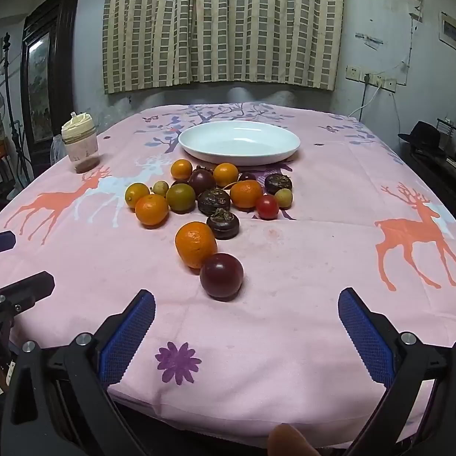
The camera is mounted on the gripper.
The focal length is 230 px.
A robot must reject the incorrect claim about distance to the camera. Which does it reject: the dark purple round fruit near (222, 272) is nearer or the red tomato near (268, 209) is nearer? the red tomato is nearer
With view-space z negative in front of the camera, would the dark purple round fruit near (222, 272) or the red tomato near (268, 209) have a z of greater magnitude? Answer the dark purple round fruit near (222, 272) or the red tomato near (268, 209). the red tomato
